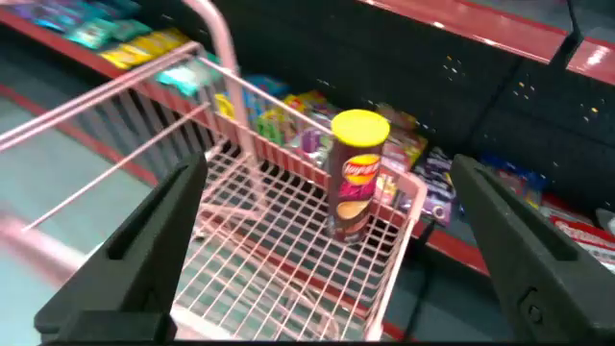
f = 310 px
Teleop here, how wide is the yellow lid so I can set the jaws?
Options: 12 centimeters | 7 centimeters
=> 7 centimeters
